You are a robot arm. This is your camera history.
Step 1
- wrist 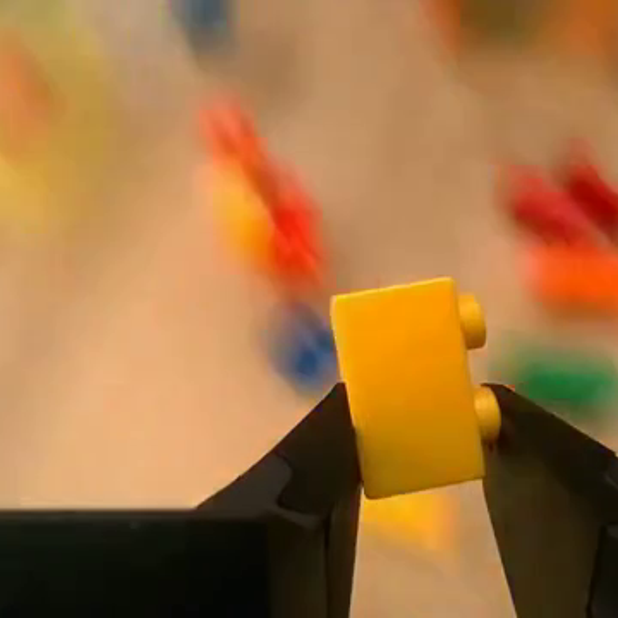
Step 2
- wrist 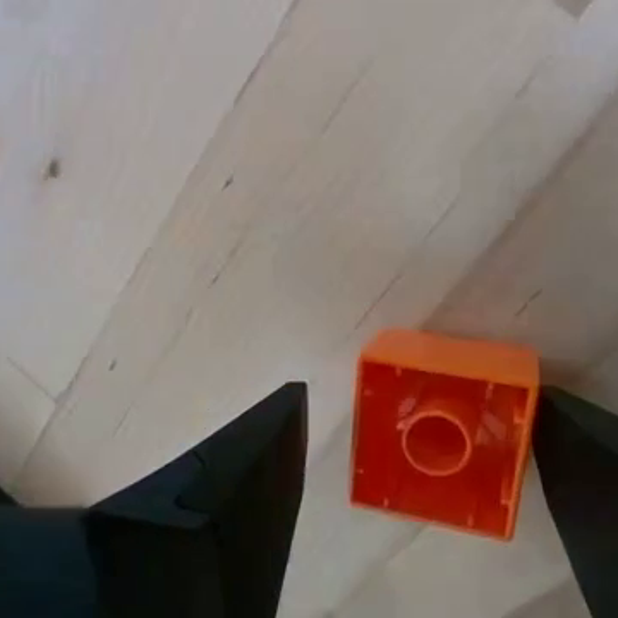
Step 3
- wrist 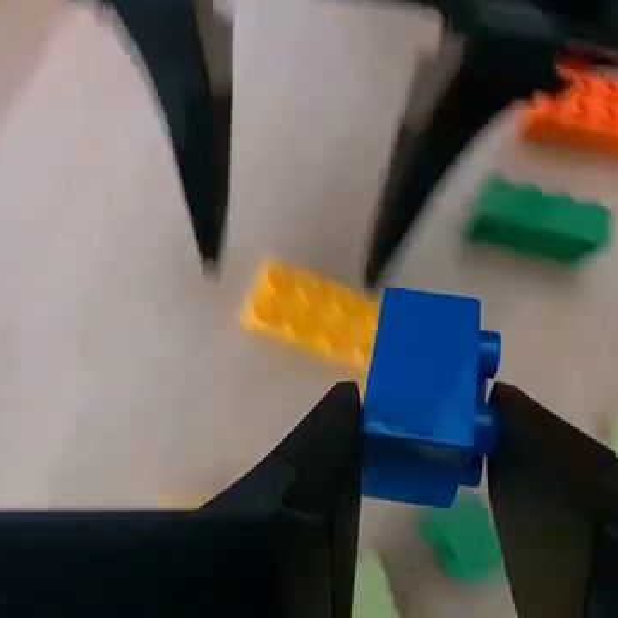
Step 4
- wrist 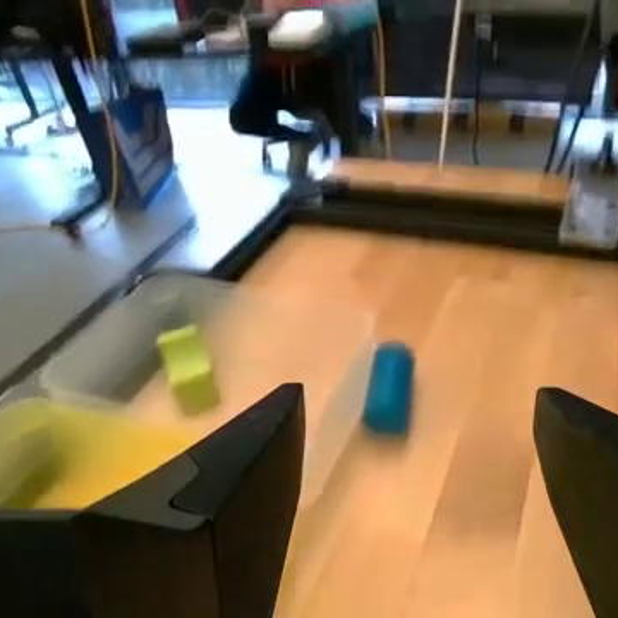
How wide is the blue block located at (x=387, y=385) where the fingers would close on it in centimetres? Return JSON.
{"result_cm": 3.0}

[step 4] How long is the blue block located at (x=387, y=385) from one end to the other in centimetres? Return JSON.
{"result_cm": 6.6}

